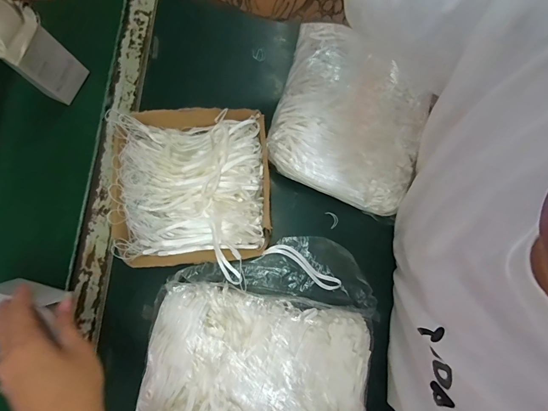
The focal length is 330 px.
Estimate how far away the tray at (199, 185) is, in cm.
43.1
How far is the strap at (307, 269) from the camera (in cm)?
43.6
